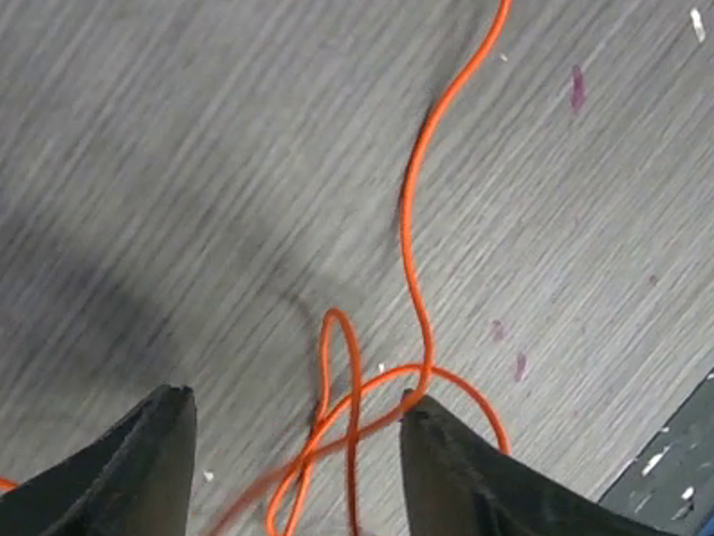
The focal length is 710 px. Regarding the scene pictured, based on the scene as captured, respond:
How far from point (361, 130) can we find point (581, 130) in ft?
0.189

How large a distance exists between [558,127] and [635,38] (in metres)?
0.027

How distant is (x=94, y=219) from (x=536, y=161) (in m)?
0.101

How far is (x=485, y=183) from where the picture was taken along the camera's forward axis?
16.8 centimetres

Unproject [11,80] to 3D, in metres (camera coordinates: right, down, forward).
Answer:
(-0.059, -0.032, 0.119)

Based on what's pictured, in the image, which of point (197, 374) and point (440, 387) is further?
point (440, 387)

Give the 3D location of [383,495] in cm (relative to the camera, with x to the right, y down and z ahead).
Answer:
(0.7, 6.3, 19.2)

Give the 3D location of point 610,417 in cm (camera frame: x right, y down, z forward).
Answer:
(7.8, 4.6, 21.9)

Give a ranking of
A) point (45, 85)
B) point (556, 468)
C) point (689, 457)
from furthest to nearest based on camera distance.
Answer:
point (689, 457)
point (556, 468)
point (45, 85)

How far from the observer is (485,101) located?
0.525 ft

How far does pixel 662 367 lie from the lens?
0.723 ft

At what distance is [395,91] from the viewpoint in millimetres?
150

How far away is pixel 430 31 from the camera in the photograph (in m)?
0.148

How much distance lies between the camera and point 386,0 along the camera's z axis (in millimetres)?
142

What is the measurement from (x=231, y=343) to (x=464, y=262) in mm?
59

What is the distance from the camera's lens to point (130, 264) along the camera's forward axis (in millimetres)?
139

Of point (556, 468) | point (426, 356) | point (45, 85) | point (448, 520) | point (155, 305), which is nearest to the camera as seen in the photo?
point (448, 520)

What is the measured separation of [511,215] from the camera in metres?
0.174

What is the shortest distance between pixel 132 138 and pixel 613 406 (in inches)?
6.41

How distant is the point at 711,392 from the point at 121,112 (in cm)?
20.3

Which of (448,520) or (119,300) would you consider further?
(119,300)

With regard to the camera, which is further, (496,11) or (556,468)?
(556,468)

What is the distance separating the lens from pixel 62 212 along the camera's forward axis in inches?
5.12
